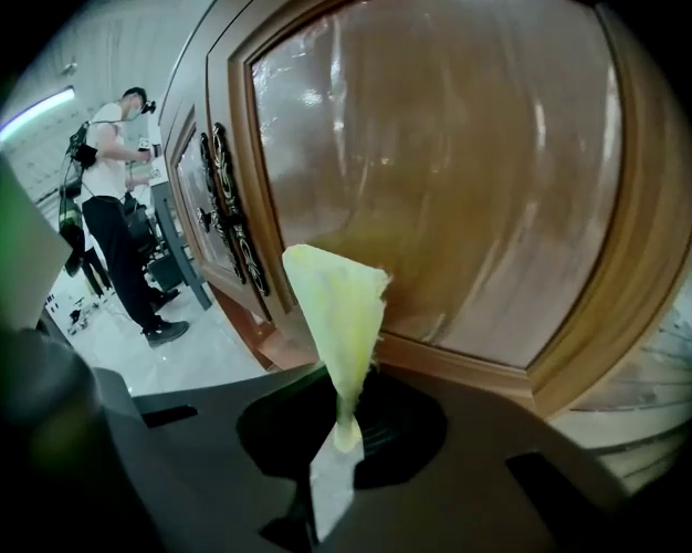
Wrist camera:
Operator: please estimate depth for the point at (x=342, y=175)
Robot: 6.5 cm
Operator: Between the point at (x=257, y=313) and the point at (x=215, y=329), what's closest to the camera?
Robot: the point at (x=257, y=313)
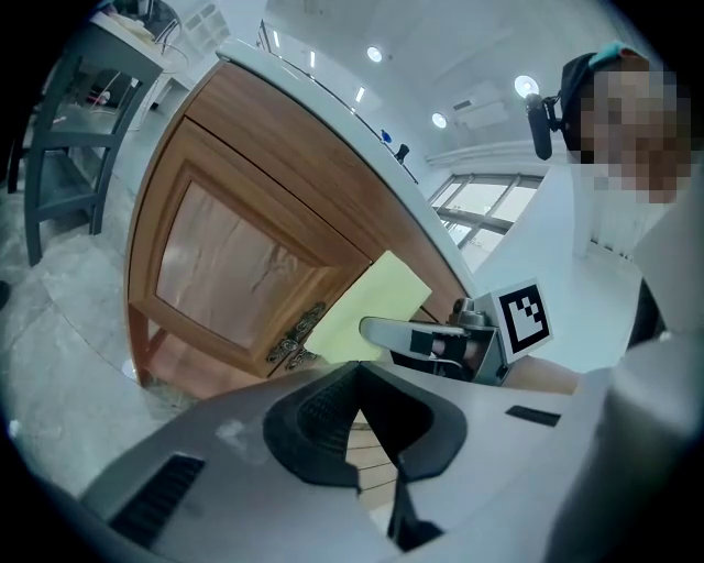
Operator: please estimate depth for the cabinet doors @ (x=238, y=264)
Robot: 17.0 cm
Operator: Between the point at (x=350, y=323) and the point at (x=342, y=179), what's closest to the camera?
Robot: the point at (x=342, y=179)
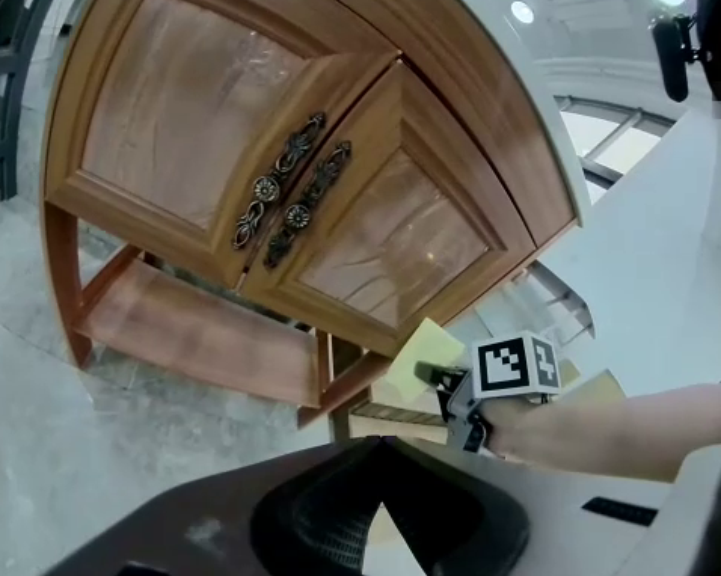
Operator: please estimate depth for the point at (x=248, y=228)
Robot: 20.6 cm
Operator: Between the low shelf @ (x=190, y=333) and the point at (x=507, y=204), what's closest to the camera?
Robot: the point at (x=507, y=204)
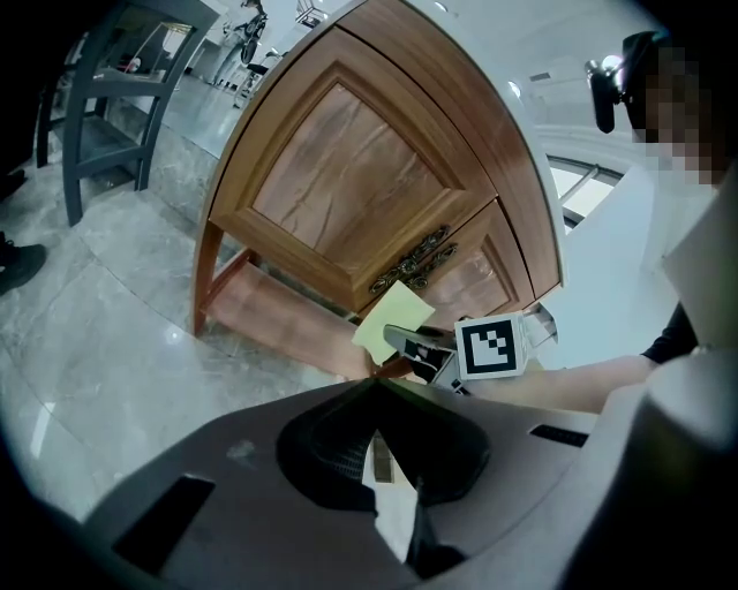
Operator: please estimate depth for the point at (x=489, y=187)
Robot: 17.2 cm
Operator: Between the point at (x=279, y=307) and the point at (x=439, y=137), what's closest to the camera?
Robot: the point at (x=439, y=137)
